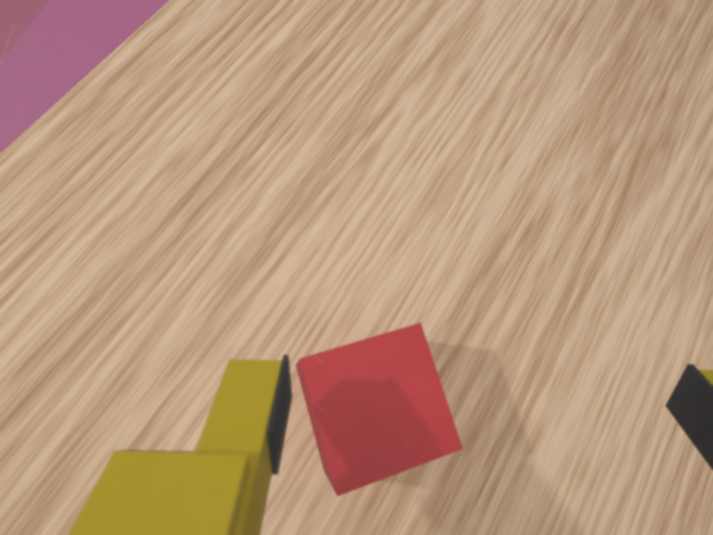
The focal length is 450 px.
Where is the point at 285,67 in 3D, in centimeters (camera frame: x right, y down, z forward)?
(-2.9, -8.3, 18.5)

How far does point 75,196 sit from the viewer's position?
15.7 centimetres

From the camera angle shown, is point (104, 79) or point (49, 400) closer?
point (49, 400)

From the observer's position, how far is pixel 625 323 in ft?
0.59

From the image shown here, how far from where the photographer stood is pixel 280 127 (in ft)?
0.58

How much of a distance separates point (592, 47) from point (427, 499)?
0.22 metres

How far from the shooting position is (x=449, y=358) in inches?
6.47

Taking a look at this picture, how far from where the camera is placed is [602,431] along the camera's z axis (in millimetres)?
167

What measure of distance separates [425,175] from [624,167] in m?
0.09

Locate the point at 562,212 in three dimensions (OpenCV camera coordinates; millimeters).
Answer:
(87, -23, 189)

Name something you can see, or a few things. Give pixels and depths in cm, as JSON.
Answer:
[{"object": "block", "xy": [377, 408], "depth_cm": 12.0}]

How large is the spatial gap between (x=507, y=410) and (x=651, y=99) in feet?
0.55

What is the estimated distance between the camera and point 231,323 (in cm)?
15.5

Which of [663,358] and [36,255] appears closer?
[36,255]

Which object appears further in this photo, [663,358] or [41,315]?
[663,358]

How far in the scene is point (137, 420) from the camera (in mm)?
142

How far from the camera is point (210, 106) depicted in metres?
0.17

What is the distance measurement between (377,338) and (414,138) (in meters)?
0.10
